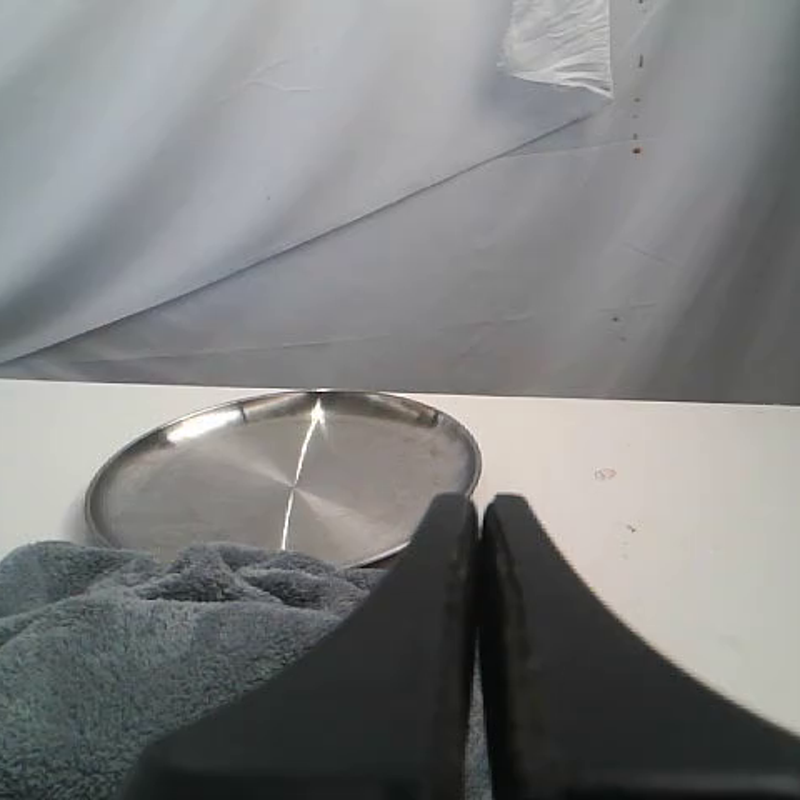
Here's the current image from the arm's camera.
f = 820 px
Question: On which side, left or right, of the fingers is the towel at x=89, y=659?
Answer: Left

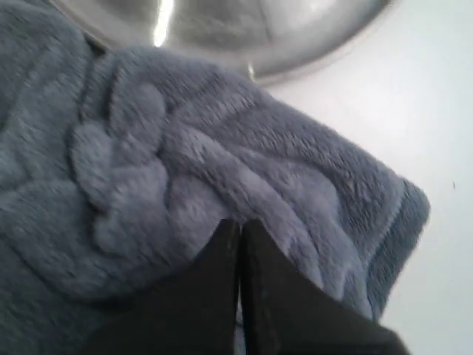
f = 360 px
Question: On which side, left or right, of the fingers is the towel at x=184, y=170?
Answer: Left

